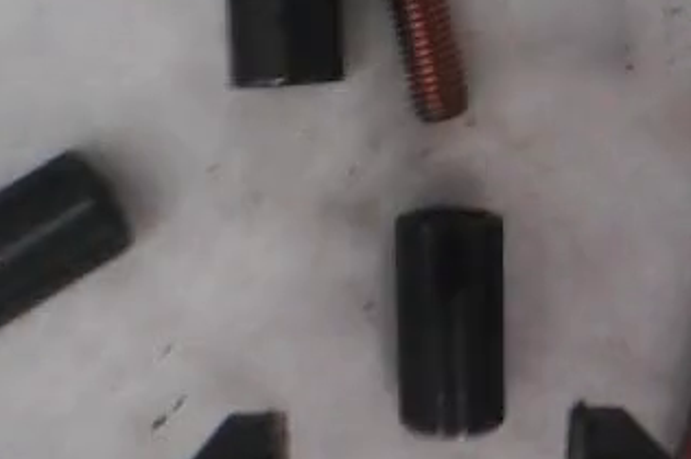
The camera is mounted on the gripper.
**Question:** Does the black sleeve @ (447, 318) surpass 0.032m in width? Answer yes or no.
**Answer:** No

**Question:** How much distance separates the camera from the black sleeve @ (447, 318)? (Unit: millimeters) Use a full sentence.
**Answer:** In this image, the depth of the black sleeve @ (447, 318) is roughly 171mm.

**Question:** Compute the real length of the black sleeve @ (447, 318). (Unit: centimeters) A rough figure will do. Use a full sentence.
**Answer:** The overall length of the black sleeve @ (447, 318) works out to 4cm.

